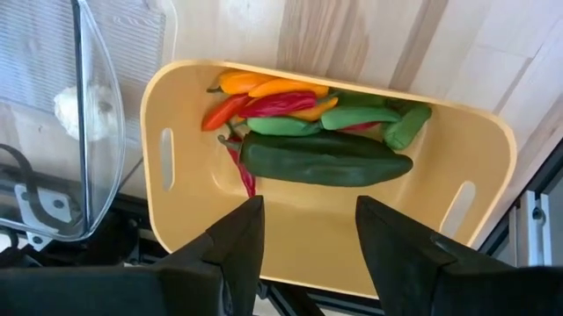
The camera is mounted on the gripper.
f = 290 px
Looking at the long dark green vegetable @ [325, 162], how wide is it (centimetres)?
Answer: 4.1cm.
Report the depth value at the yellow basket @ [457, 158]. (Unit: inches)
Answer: 7.4in.
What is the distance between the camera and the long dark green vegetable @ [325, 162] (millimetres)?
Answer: 210mm.
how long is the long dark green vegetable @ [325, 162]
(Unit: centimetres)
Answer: 12.4cm.
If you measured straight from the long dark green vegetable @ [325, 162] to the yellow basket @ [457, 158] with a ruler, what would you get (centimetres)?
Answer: 8.8cm.
